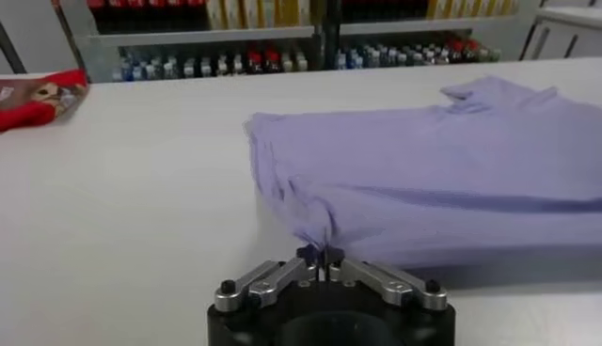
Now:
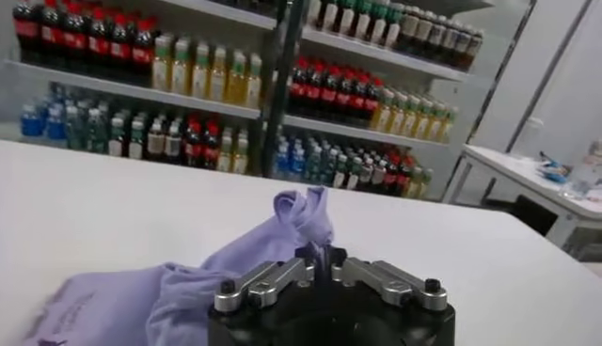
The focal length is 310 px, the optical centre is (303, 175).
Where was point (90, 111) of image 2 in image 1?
[164, 66]
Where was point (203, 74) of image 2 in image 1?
[254, 2]
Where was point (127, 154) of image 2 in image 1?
hidden
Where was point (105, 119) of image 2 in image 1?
[177, 71]
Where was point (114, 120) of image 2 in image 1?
[185, 70]
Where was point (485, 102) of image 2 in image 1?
out of view
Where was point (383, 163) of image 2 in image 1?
[444, 53]
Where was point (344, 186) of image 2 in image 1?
hidden
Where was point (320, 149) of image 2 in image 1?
[378, 54]
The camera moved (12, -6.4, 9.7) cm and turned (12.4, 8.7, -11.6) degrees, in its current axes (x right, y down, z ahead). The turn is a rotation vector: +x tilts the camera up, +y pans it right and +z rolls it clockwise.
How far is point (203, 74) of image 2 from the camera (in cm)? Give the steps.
In image 1: (254, 2)
Lens distortion: small
Without the rotation = (254, 2) rotated by (-12.4, -8.7, 11.6) degrees = (239, 68)
Parallax in x = 239 - 203 = 36 px
Pixels from centre = 239 - 303 = -64 px
Depth = (focal length * move right - pixels from centre * move ahead) / parallax = (310 * 12 - (-64) * 9.7) / 36 = (3720 - (-620.8)) / 36 = 4340.8 / 36 = 120.6 cm
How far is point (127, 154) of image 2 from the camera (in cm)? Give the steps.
In image 1: hidden, so can't triangulate
Estimated depth ≈ 126.9 cm
